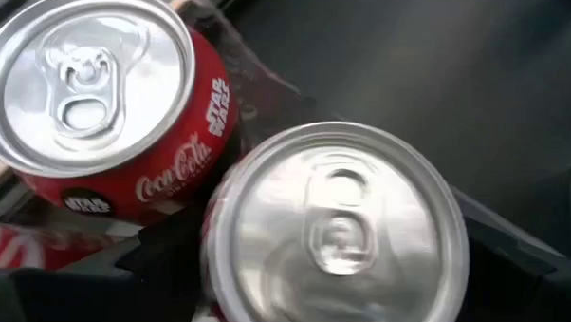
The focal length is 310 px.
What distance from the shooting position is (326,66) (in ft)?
0.726

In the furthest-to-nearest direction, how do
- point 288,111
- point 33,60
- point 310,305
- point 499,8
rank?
point 499,8, point 288,111, point 33,60, point 310,305

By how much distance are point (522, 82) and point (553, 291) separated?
0.718 ft

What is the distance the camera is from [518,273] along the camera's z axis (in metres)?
0.062

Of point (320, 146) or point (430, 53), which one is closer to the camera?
point (320, 146)

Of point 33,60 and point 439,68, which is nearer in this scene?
point 33,60

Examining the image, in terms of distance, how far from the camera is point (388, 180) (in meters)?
0.071

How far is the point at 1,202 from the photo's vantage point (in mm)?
169

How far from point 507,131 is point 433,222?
18.6 cm

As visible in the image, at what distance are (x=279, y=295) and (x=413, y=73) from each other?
203 millimetres

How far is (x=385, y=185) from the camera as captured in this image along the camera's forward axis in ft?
0.233

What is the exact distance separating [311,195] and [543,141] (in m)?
0.218

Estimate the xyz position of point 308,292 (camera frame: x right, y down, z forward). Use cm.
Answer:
(0.5, 2.8, 6.5)

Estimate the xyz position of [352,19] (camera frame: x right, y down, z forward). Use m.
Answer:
(0.051, -0.108, 0.233)

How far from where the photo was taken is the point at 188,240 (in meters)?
0.079

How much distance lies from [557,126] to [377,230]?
22.2 cm

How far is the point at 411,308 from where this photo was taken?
0.064 metres

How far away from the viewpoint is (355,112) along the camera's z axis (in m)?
0.212

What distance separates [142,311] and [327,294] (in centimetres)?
3.8

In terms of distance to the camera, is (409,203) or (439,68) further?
(439,68)

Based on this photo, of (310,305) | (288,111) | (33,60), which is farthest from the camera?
(288,111)

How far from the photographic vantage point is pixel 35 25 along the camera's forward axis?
91mm

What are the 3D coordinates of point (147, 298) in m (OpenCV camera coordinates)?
(-0.028, 0.028, 0.063)
